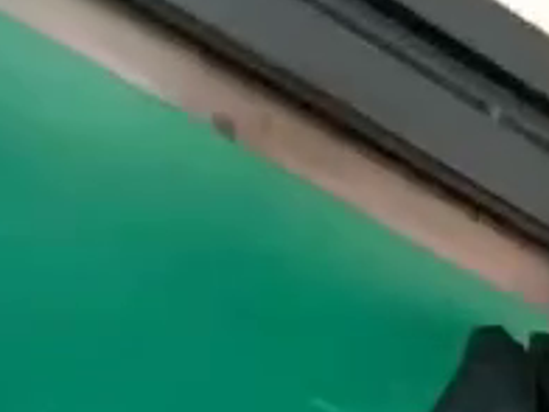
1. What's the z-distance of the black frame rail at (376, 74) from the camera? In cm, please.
10.6 centimeters, roughly.
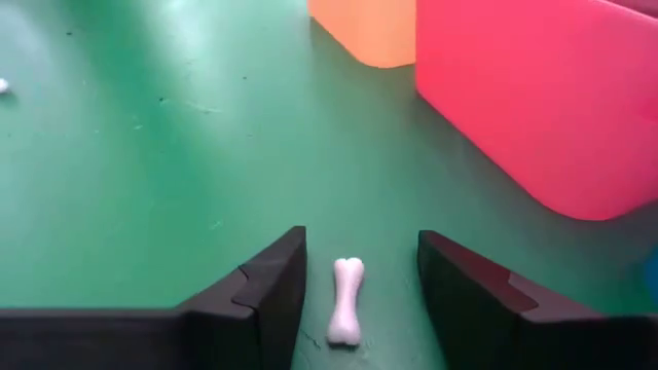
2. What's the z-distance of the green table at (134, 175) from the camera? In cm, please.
13.2 centimeters, roughly.
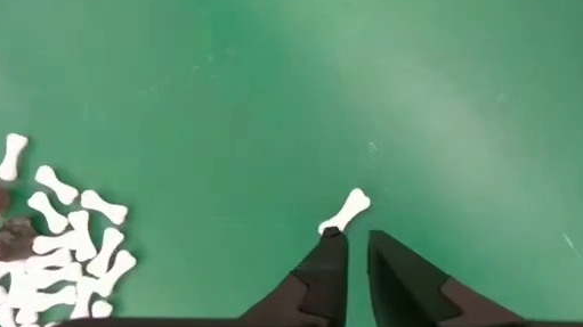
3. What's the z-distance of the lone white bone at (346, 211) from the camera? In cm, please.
16.9 centimeters, roughly.
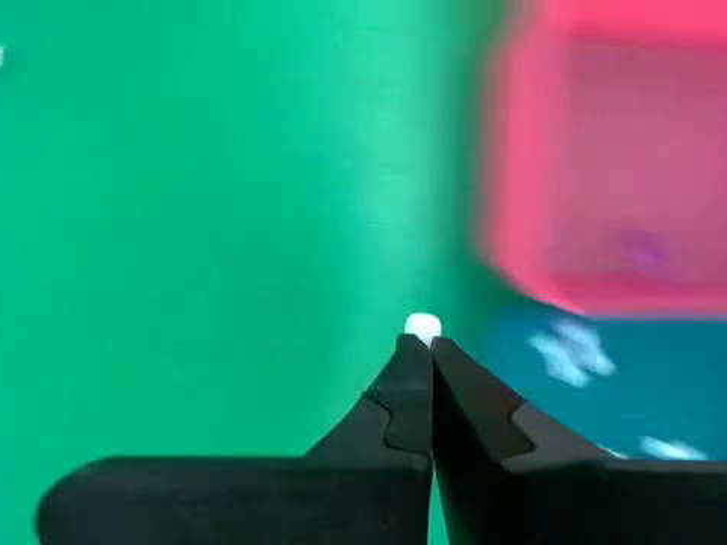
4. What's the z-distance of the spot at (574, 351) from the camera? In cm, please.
23.7 centimeters, roughly.
